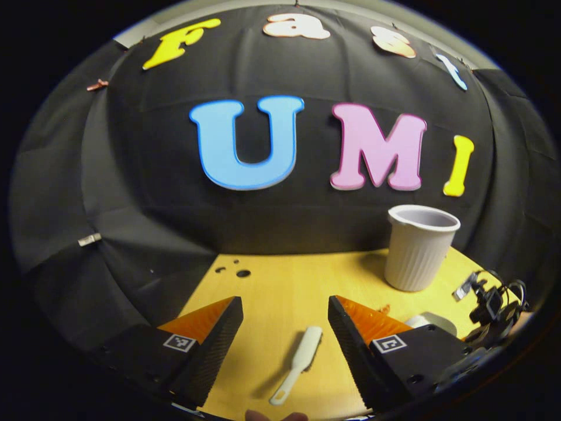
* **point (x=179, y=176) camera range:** 51.9 cm
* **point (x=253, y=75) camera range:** 38.5 cm
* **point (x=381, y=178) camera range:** 53.0 cm
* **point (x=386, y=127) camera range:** 45.5 cm
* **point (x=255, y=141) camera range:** 47.9 cm
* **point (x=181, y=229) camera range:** 60.4 cm
